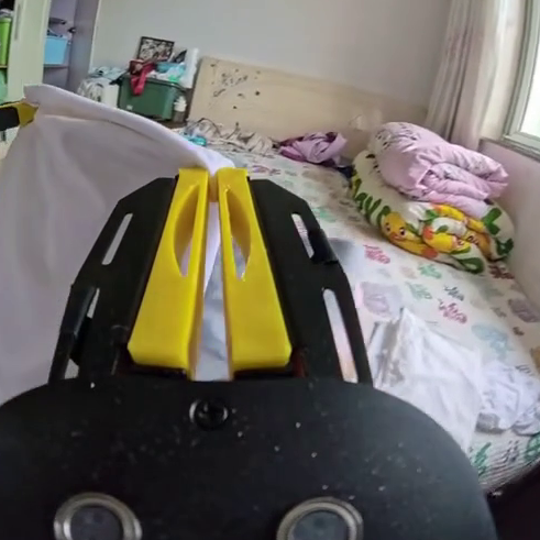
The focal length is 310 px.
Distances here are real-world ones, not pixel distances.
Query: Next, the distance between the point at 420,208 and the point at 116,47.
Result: It's about 4.01m.
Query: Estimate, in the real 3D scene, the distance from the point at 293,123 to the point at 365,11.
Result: Roughly 1.66m.
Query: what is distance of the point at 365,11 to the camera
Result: It's about 2.76m away.
